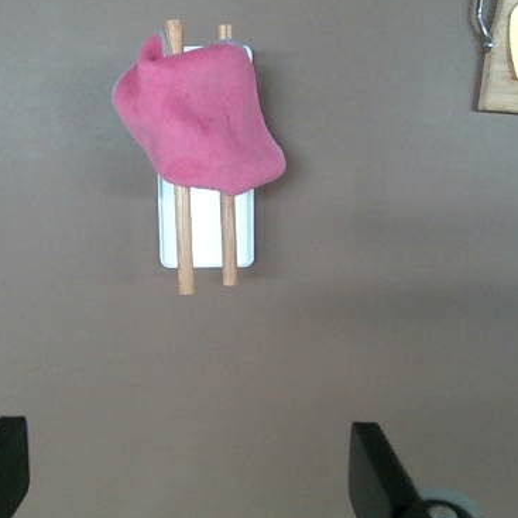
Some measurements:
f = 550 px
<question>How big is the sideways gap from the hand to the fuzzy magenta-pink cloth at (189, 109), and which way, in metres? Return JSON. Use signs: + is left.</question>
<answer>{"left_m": 0.020}</answer>
